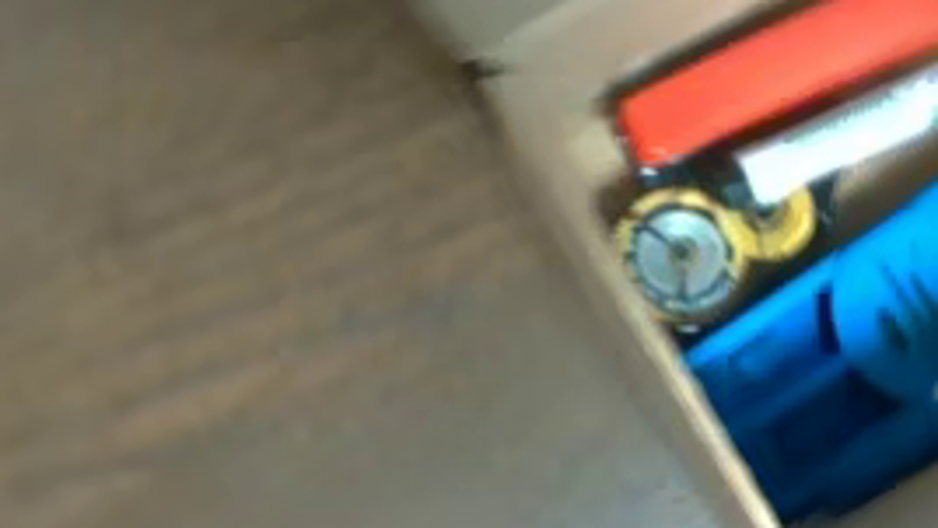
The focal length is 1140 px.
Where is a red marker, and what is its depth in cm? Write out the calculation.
Location: (880, 26)
Edge pixels: (768, 26), (803, 106)
Span in pixels = √((803 − 768)² + (106 − 26)²) = 87 px
True span ≈ 2.5 cm
Distance = focal length × true span ÷ span in pixels = 1140 × 2.5 ÷ 87 = 32.8 cm
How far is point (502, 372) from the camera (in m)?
0.34
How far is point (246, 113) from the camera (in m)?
0.36
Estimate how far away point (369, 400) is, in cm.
34.4
